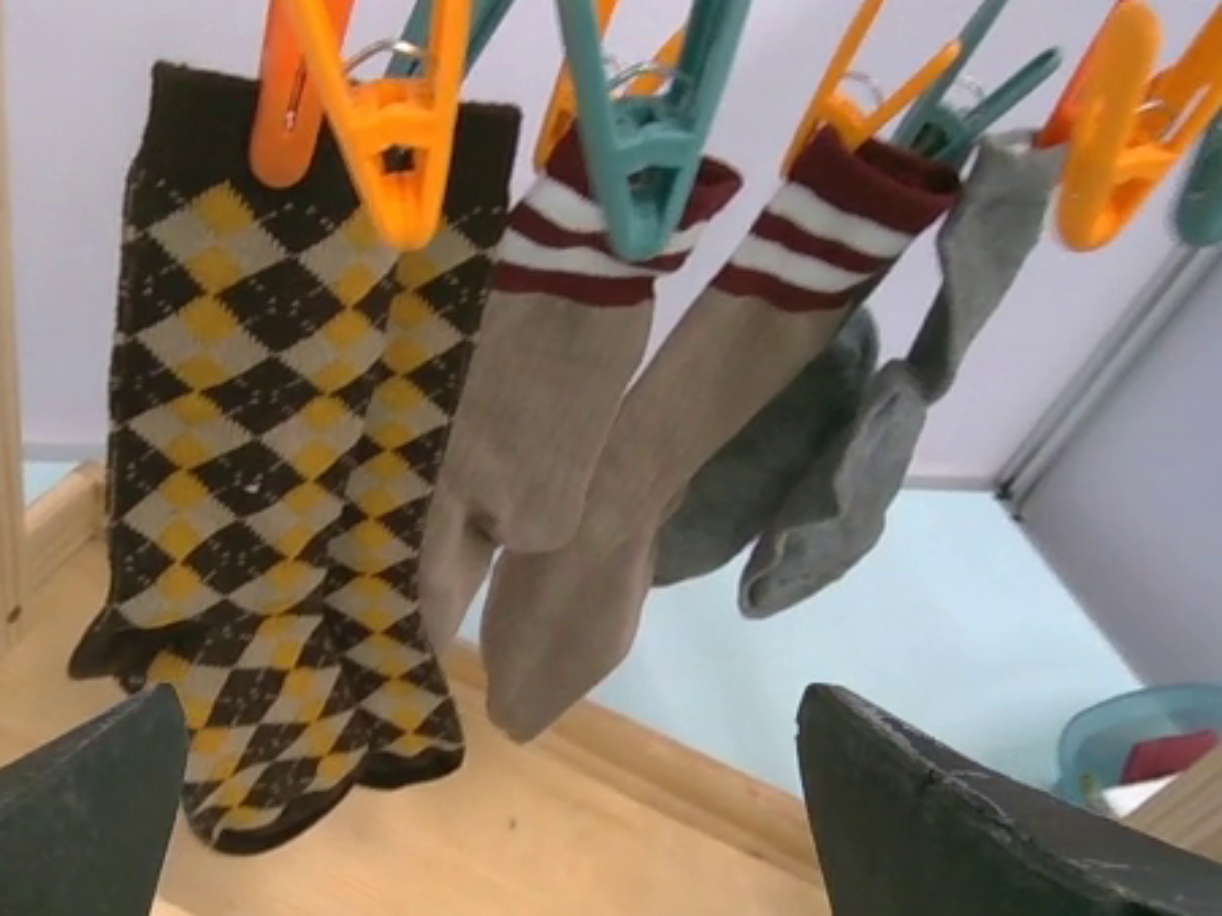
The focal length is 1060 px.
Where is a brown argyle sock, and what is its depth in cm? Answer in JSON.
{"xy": [288, 443], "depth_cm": 31.2}
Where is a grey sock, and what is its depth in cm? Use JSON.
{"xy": [844, 456], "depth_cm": 40.3}
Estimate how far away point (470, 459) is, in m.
0.375
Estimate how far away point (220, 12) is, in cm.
55.4
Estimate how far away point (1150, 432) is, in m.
0.926
